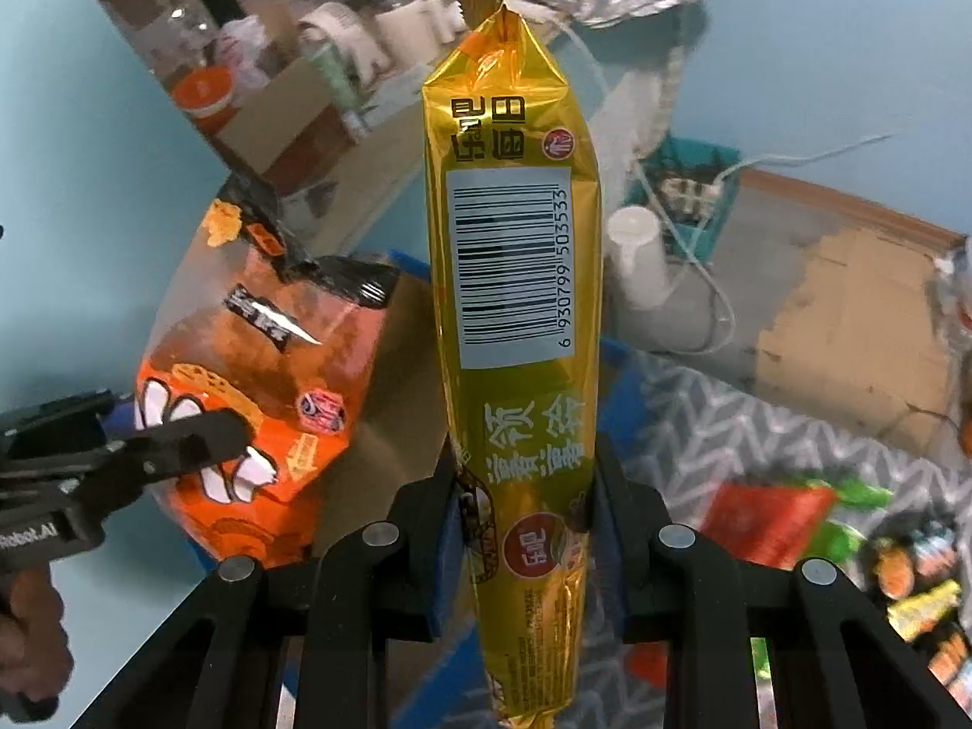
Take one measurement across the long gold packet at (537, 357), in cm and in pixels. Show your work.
Physical size ≈ 2.8 cm
Endpoints: (442, 362), (597, 355)
Size in pixels = √((597 - 442)² + (362 - 355)²) = 155 px
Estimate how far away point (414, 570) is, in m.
0.071
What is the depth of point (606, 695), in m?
0.256
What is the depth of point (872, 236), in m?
1.118
